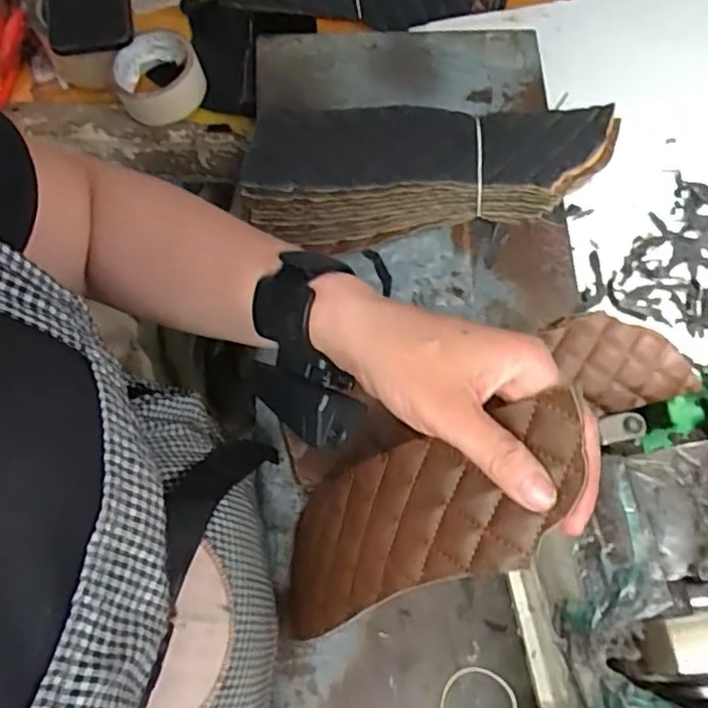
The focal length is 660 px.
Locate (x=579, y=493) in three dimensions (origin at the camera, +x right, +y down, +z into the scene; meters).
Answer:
(0.094, 0.058, 0.276)

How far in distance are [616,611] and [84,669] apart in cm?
23.7

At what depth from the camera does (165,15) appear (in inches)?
27.40

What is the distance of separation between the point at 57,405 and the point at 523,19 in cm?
55.6

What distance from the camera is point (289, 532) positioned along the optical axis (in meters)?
0.47

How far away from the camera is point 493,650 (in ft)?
1.42

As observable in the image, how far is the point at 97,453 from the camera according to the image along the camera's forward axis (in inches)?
9.48

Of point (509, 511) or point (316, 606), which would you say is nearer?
point (509, 511)

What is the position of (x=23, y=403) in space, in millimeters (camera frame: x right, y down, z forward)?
(-116, 18, 233)

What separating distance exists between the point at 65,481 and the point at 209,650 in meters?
0.13

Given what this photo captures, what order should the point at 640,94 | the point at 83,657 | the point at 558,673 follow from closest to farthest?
the point at 83,657 → the point at 558,673 → the point at 640,94

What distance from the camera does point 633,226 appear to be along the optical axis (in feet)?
1.73

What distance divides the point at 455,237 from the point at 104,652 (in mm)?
403

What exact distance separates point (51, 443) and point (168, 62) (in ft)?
1.84

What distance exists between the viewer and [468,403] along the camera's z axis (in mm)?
277

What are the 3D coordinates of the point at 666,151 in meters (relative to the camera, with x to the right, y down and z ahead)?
(0.260, -0.169, 0.552)

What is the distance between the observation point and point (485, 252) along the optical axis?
1.746ft

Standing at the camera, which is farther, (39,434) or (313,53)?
(313,53)

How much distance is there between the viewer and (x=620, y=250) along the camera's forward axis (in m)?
0.52

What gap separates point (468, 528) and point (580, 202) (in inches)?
13.37

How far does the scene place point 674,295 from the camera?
19.93 inches

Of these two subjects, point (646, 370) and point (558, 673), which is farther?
point (646, 370)

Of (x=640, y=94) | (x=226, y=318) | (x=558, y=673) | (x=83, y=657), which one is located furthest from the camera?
(x=640, y=94)
